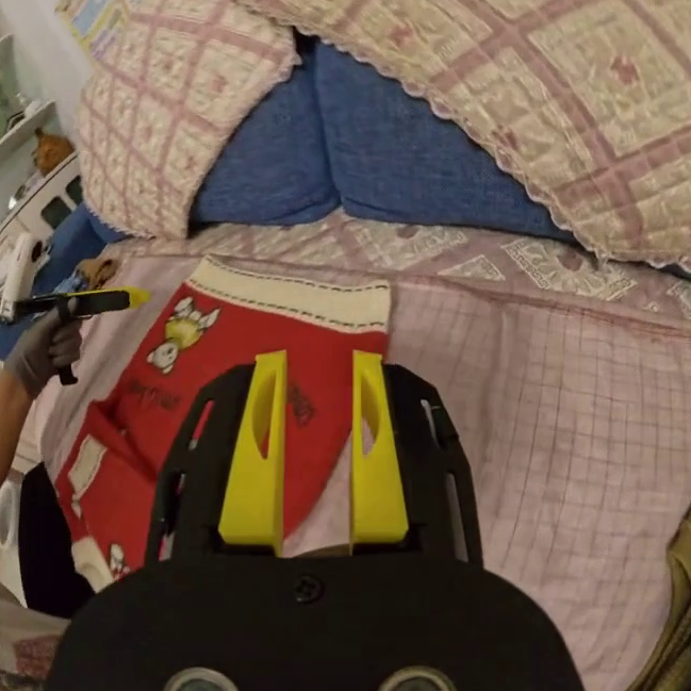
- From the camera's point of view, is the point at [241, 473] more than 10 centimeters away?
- No
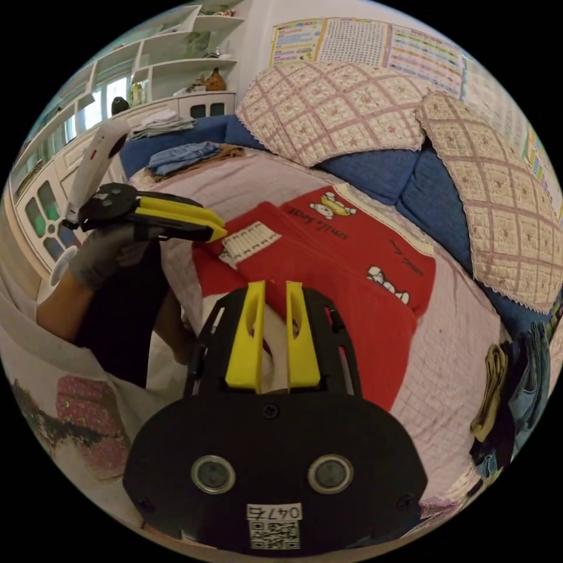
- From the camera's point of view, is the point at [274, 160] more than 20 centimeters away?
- Yes
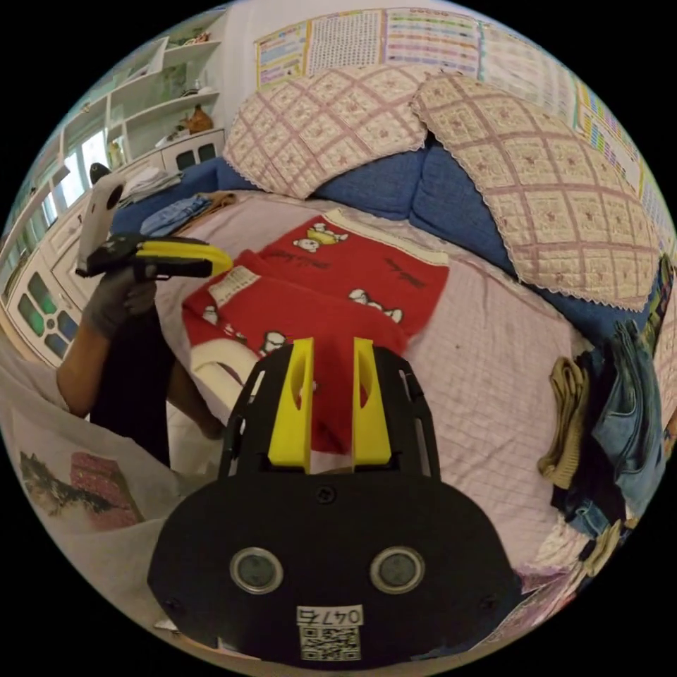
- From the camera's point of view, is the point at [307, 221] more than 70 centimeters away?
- No
